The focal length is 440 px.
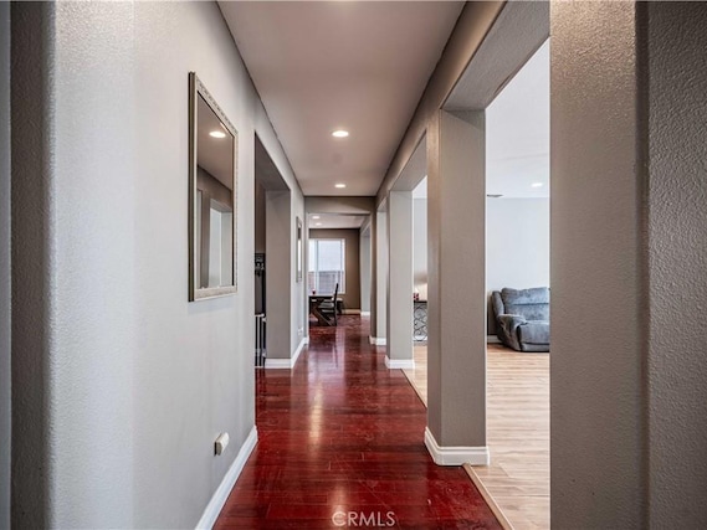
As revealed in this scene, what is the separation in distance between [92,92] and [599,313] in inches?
51.9

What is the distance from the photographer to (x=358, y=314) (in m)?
12.7

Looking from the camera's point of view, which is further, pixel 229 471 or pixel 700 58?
pixel 229 471

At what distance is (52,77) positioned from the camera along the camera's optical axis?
0.88 meters

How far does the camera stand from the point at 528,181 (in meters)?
6.73

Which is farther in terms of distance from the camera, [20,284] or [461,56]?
[461,56]

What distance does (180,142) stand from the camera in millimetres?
1708

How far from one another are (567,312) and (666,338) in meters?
0.31

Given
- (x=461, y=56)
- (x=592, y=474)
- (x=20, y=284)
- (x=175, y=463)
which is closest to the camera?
(x=20, y=284)

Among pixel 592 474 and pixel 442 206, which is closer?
pixel 592 474

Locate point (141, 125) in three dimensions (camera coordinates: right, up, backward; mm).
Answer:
(-653, 427, -1325)

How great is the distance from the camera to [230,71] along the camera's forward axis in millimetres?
2439

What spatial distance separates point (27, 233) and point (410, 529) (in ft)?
6.54

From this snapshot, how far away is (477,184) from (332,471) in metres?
1.97

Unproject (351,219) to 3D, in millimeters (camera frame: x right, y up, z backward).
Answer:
(-70, 1109, -10590)

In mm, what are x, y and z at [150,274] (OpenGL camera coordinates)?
(-660, -32, -1407)

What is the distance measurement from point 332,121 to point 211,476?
291cm

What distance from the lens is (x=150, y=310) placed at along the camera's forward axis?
141 cm

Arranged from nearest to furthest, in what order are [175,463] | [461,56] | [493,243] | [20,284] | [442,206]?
[20,284], [175,463], [461,56], [442,206], [493,243]

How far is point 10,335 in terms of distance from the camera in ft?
2.79

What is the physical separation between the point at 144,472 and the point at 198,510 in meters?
0.69

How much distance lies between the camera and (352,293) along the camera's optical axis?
42.9 ft

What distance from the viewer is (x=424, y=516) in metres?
2.16
